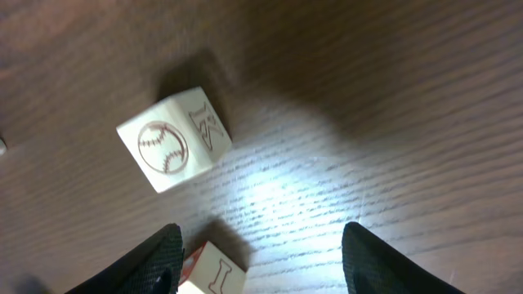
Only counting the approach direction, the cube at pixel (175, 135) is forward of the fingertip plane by 19 mm.
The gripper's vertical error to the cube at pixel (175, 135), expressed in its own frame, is 33 mm up.
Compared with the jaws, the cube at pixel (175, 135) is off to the left.
